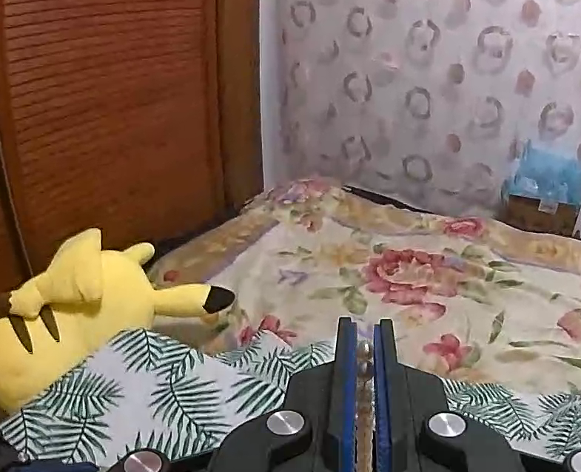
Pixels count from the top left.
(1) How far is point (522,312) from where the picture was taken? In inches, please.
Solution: Maybe 38.4 in.
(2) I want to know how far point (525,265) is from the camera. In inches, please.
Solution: I'd estimate 45.2 in.
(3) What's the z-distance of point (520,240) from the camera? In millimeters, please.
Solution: 1251 mm, roughly.
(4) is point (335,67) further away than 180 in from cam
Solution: no
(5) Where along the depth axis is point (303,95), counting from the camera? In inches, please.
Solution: It's about 91.3 in away.
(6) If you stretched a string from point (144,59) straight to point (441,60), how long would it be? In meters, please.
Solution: That's roughly 1.336 m.
